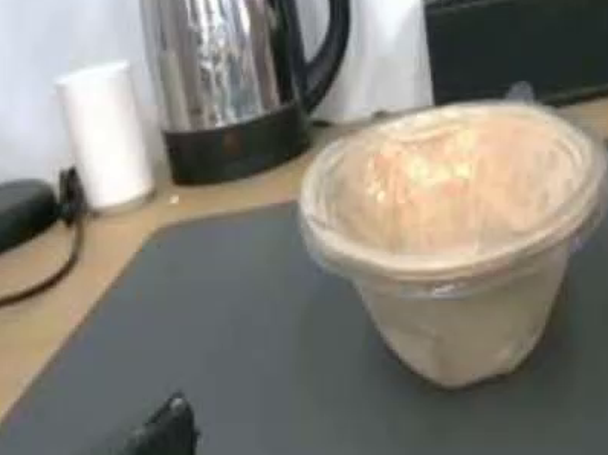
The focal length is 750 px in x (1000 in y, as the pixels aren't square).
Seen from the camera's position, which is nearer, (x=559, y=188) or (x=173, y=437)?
(x=173, y=437)

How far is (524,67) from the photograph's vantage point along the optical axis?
2.340 feet

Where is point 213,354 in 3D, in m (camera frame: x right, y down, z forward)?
(-0.049, 0.054, 0.429)

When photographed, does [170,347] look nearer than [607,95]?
Yes

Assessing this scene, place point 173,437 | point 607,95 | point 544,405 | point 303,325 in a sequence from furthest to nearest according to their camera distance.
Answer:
point 607,95 > point 303,325 > point 544,405 > point 173,437

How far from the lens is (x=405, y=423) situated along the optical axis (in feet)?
1.050

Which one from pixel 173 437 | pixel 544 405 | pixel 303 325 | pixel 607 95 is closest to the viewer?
pixel 173 437

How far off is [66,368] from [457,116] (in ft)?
0.850

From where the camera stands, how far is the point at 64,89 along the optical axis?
736mm

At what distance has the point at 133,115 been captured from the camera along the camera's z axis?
0.753 m

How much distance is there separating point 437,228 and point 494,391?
4.57 inches

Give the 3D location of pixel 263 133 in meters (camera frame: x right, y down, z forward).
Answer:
(-0.036, -0.067, 0.749)

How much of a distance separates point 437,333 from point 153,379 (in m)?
0.180

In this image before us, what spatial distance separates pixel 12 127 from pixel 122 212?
0.268 meters

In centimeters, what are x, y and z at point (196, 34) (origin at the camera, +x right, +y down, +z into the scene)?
(-9.5, -13.1, 72.6)

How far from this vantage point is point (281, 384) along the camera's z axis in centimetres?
38.0

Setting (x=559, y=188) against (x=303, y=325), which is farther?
(x=303, y=325)

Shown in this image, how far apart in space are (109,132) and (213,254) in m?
0.206

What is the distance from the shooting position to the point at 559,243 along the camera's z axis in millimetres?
274

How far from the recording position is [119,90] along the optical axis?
741 millimetres

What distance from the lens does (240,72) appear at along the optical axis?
28.88 inches

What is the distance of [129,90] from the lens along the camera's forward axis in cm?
75.3

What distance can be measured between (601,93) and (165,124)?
0.429 meters
